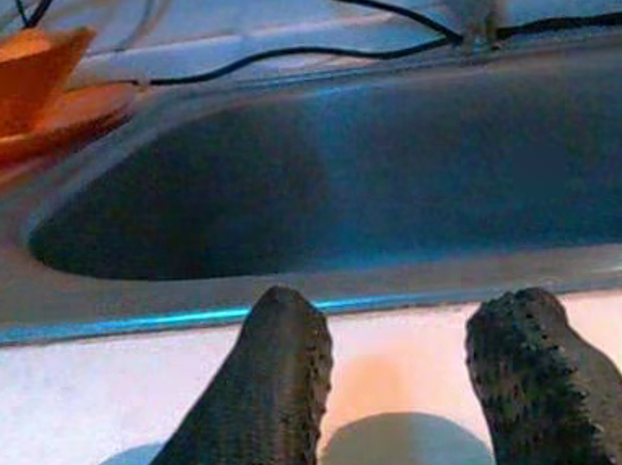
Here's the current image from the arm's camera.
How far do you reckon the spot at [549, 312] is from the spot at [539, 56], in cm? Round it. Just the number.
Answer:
44
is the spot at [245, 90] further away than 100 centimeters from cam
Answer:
No.
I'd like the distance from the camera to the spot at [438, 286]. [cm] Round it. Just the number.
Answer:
15
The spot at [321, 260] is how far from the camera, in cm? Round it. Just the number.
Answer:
52
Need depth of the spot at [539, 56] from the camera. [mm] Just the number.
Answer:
484
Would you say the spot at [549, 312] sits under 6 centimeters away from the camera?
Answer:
No.
